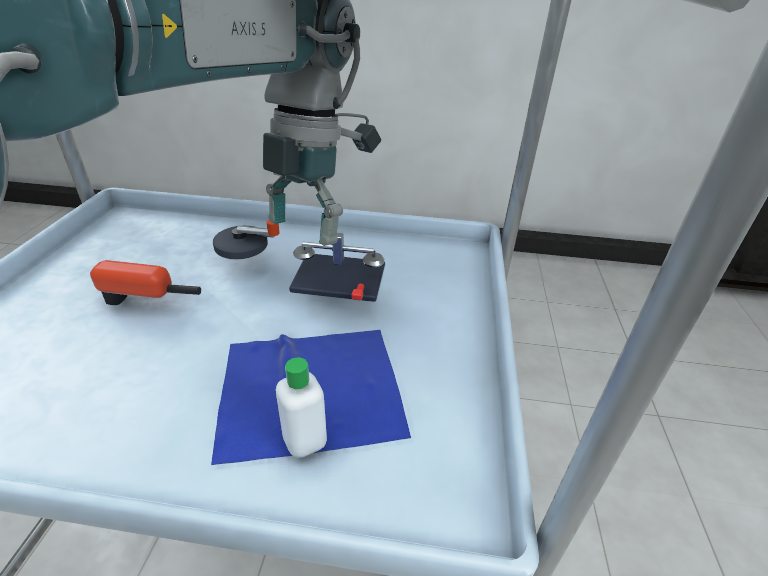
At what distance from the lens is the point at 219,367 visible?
77.3 centimetres

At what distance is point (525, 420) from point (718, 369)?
2.844ft

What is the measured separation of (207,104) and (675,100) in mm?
2173

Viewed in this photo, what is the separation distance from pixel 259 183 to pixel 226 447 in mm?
2109

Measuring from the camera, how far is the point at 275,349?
0.81 m

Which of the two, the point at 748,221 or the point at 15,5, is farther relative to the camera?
the point at 748,221

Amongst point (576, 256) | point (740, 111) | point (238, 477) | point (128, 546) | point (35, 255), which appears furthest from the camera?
point (576, 256)

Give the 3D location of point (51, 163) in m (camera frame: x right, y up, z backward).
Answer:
(-1.895, 0.709, -2.659)

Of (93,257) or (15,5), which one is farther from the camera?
(93,257)

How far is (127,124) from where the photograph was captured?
245.3 cm

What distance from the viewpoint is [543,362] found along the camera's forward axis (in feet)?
6.01

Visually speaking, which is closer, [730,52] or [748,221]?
[748,221]

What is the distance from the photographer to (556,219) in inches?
95.84

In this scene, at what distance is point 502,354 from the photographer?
77.2 centimetres

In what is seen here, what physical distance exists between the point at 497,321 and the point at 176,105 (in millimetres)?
2185

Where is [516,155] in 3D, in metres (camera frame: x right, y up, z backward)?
(0.644, 0.644, -2.267)

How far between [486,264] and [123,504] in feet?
2.61

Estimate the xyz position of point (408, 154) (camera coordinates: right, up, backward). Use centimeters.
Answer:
(12.3, 66.9, -233.9)

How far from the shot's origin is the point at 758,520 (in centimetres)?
134.9

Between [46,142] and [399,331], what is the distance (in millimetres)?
2713

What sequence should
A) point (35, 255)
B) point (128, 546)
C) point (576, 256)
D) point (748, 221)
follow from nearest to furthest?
1. point (748, 221)
2. point (35, 255)
3. point (128, 546)
4. point (576, 256)

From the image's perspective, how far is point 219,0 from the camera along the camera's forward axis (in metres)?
0.29

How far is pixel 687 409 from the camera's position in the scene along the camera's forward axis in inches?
65.64
